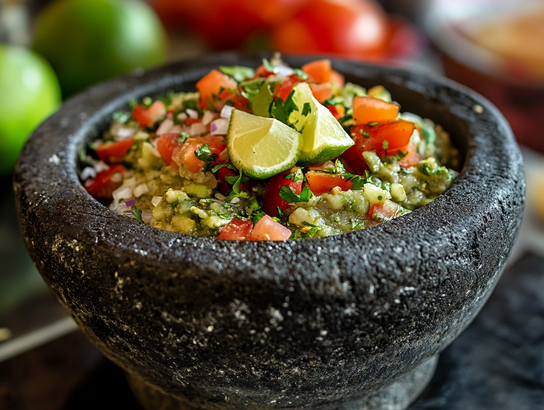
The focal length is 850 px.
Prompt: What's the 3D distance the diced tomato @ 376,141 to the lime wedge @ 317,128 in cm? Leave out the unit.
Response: 2.7

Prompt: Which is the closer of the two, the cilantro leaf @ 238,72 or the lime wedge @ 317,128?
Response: lime wedge

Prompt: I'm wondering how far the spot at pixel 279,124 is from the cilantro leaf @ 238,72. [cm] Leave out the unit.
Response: 6.9

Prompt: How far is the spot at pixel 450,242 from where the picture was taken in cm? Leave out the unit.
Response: 28.2

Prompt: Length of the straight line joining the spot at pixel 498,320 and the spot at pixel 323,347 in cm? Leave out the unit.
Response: 15.5

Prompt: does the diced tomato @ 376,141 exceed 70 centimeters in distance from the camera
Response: no

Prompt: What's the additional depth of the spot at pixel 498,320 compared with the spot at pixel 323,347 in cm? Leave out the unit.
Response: 12.6

